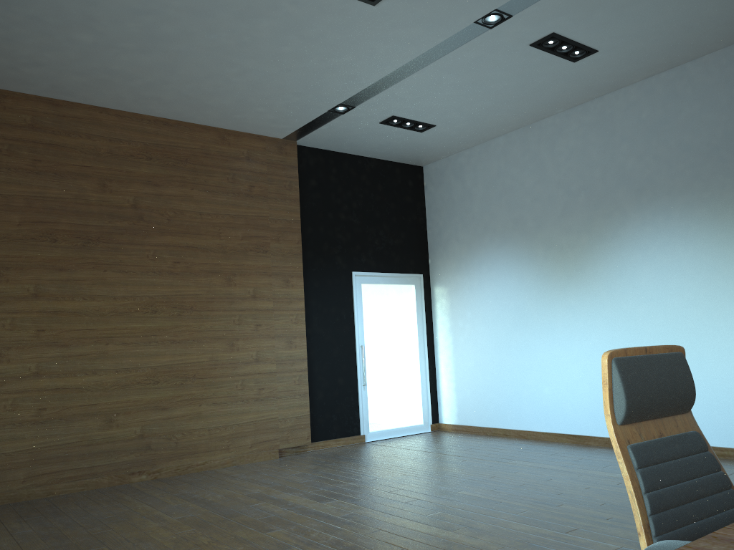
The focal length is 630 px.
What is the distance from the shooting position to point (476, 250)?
821cm

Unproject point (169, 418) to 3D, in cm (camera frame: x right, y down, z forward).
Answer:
(-200, 116, 644)

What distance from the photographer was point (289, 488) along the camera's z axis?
551 cm

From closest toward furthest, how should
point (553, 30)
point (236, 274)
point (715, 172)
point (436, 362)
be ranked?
point (553, 30), point (715, 172), point (236, 274), point (436, 362)

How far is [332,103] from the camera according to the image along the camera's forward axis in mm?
6553

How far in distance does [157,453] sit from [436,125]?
15.5ft

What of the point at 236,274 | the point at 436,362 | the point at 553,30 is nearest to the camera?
the point at 553,30

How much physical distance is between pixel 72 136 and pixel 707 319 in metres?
6.25

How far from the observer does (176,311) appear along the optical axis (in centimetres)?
659

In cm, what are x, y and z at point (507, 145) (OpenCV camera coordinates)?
(172, -195, 780)

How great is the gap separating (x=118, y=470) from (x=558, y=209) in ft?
17.7

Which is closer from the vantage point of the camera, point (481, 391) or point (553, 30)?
point (553, 30)

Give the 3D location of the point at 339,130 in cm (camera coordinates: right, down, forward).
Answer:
(-32, -202, 737)

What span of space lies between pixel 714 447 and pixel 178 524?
470 centimetres

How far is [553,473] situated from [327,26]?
417 cm

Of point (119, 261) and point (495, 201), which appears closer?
point (119, 261)

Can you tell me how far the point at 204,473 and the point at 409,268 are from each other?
387 centimetres

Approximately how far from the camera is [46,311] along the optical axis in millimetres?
5847

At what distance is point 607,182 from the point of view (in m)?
6.71

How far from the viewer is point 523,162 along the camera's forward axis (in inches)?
299

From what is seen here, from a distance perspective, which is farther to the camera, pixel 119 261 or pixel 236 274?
pixel 236 274

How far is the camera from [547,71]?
6.06 m

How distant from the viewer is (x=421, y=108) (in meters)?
6.83
